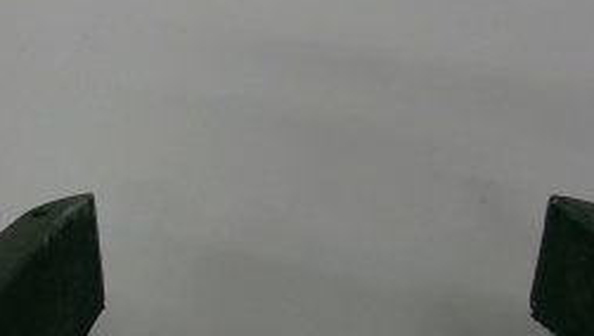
> Can you estimate how far pixel (226, 199) is from pixel (339, 287) (cm)? Leave out the unit.
4
> Can you estimate how far pixel (332, 270) is from pixel (576, 315) (cm)? Leave out the unit.
5
> Can you estimate how far pixel (15, 259) is from pixel (436, 57) (cm)? Leave out the unit.
13
> How far is pixel (576, 315) from me, looking through this camera (cm)? Leave out the unit.
8
> Quick one: pixel (15, 259) or pixel (455, 140), which is farther out from the camera?
pixel (455, 140)
> Given pixel (332, 270) and pixel (436, 57), return the one farther from the camera.
pixel (436, 57)
